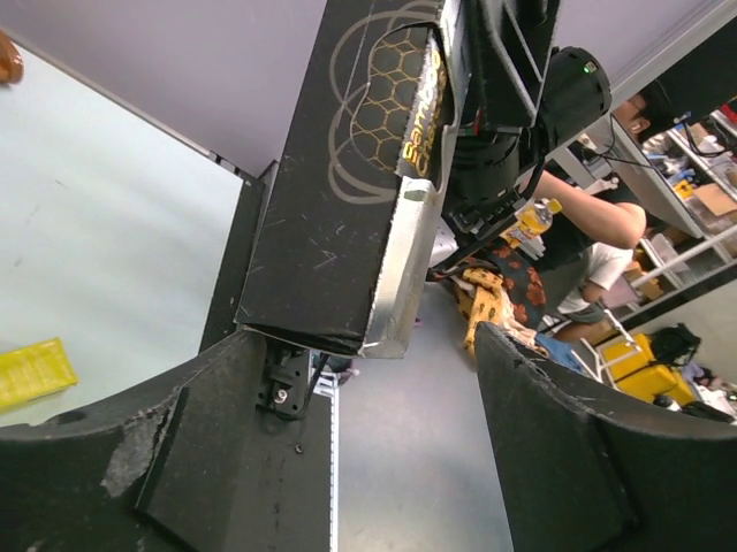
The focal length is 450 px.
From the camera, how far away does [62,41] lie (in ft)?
1.812

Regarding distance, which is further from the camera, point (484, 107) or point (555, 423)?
point (484, 107)

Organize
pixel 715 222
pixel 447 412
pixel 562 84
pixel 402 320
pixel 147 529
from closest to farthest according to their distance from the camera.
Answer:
pixel 147 529, pixel 402 320, pixel 562 84, pixel 447 412, pixel 715 222

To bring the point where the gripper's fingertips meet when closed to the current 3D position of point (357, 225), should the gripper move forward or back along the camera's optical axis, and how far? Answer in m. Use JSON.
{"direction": "back", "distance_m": 0.031}

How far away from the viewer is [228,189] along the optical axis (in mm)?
604

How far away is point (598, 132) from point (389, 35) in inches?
32.48

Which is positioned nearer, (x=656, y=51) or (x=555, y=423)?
(x=555, y=423)

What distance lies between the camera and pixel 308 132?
0.417ft

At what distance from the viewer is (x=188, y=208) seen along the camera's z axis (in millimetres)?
533

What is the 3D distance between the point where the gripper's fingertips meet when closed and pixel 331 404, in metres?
0.386

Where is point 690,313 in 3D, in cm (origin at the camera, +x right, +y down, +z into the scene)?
(270.2, 28.9, 378.7)

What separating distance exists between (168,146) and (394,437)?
1.523 ft

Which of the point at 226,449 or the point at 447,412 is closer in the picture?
the point at 226,449

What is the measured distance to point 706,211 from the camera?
3.527 meters

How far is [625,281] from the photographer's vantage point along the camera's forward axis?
2.785m

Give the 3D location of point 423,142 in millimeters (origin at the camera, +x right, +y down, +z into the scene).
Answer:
(15, -41, 132)

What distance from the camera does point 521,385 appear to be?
102 mm

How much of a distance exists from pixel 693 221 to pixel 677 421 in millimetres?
1003

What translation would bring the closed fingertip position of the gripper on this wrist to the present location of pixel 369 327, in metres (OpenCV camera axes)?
(0.001, -0.006, -0.036)

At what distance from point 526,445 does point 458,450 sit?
0.571 meters

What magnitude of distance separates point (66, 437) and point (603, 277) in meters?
2.582

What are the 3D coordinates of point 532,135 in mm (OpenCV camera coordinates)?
(112, -101, 314)

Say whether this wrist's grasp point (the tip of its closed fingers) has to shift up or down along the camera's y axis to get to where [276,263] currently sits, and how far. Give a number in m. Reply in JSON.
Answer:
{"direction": "up", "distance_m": 0.022}

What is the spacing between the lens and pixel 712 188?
11.569 feet

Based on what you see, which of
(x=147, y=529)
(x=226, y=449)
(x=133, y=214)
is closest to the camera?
(x=147, y=529)

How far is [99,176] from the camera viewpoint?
0.471 m

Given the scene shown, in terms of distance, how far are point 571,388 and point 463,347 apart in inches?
28.33
